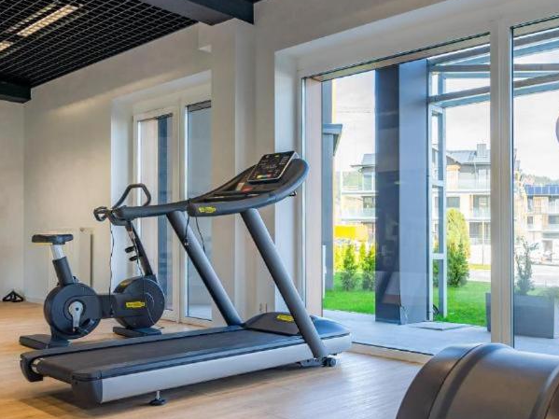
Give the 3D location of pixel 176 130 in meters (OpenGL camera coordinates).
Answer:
(-1.02, 0.80, -6.55)

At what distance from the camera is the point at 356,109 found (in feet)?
16.3

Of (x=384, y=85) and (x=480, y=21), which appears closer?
(x=480, y=21)

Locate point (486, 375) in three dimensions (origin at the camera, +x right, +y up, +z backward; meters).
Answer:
(0.45, -0.36, -1.31)

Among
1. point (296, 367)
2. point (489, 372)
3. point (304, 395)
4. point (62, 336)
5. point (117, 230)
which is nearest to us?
point (489, 372)

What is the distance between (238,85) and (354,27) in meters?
1.23

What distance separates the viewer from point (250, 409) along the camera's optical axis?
3106 mm

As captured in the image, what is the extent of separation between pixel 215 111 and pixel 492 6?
8.27 feet

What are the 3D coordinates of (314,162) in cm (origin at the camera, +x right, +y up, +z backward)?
(29, 39, -523)

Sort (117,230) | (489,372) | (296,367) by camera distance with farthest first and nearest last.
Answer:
(117,230), (296,367), (489,372)

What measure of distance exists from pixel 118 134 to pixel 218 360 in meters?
4.29

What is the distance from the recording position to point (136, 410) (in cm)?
317

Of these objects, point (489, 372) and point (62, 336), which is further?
point (62, 336)

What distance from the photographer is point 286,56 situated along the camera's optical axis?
5.18 metres

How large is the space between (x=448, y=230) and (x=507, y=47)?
1.26 meters

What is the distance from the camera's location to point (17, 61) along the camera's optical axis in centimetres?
739

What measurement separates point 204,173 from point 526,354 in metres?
5.20

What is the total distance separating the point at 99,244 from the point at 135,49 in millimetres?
2168

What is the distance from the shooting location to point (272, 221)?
5.08 metres

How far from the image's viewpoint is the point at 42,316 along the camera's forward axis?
6829mm

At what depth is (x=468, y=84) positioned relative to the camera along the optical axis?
4.08m

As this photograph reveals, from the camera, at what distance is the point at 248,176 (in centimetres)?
388

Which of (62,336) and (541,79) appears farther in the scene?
(62,336)
